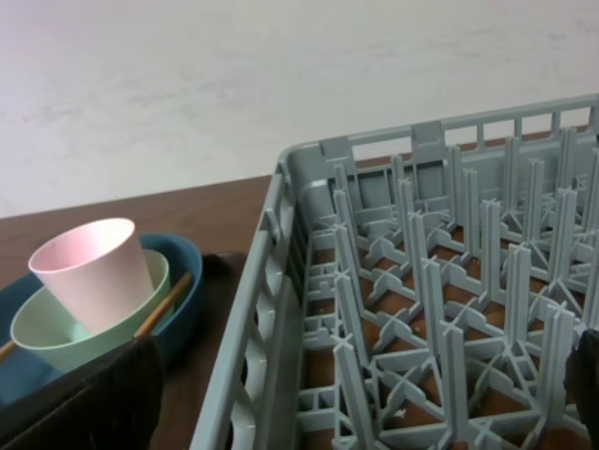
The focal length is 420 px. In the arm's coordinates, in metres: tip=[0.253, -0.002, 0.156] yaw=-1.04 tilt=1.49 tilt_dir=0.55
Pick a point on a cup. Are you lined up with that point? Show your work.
Cup: pixel (88, 264)
Where the gripper would land, going straight down: below the image
Gap right in the image: about -0.216 m
Gap up in the image: about 0.180 m
Image right, in the arm's axes = (cos(yaw), sin(yaw)) = (cos(-1.04), sin(-1.04)) = (0.506, -0.862)
Image up, in the arm's axes = (-sin(yaw), cos(yaw)) = (0.862, 0.506)
Move = gap right * image right + gap up * image up = -0.216 * (0.506, -0.862) + 0.180 * (0.862, 0.506) = (0.046, 0.277) m
Goal = tip + move = (0.253, -0.002) + (0.046, 0.277) = (0.299, 0.275) m
Distance to move = sqrt(0.046^2 + 0.277^2) = 0.281 m
Lined up (within 0.02 m)? 0.281 >= 0.02, so no
